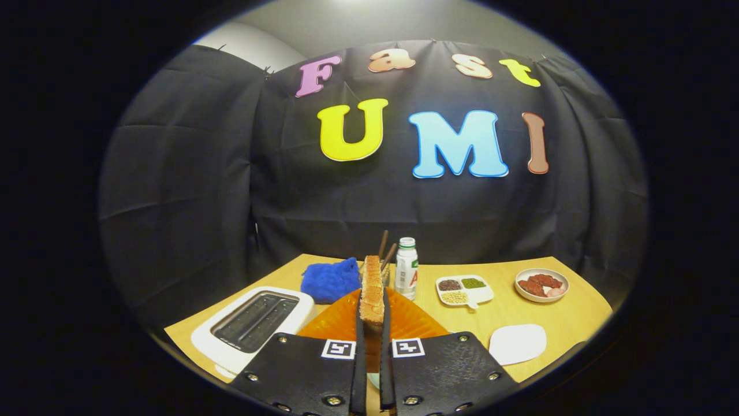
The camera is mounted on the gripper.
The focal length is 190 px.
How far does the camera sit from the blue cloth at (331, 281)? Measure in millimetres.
481 millimetres
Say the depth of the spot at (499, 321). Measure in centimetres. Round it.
31 centimetres
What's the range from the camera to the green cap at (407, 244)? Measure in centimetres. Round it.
44 centimetres
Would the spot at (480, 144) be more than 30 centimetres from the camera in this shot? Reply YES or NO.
YES
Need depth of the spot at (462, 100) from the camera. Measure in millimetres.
559 millimetres
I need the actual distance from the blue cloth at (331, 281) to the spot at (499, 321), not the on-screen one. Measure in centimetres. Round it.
46 centimetres
